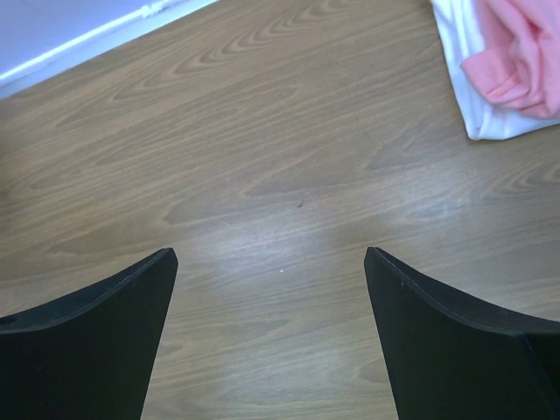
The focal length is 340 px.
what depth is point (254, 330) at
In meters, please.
0.376 meters.

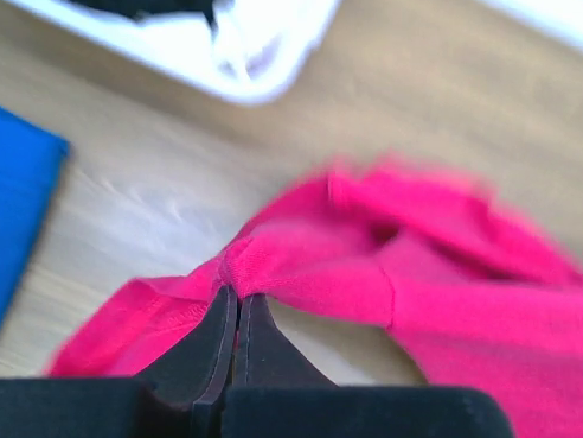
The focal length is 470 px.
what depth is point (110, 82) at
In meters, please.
0.402 meters.

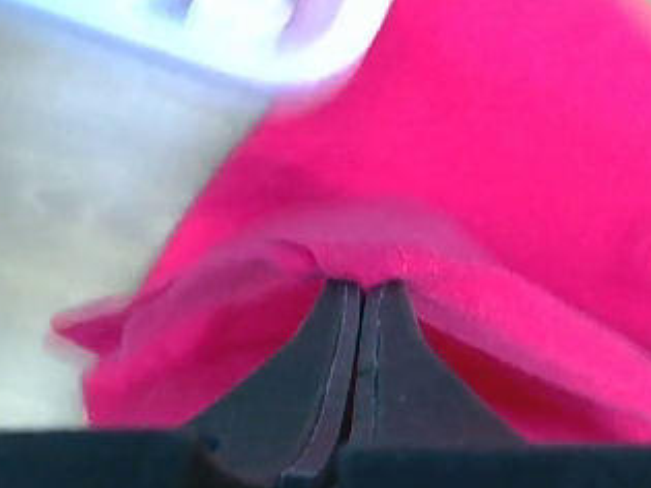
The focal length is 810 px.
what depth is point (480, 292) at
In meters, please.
0.155 meters.

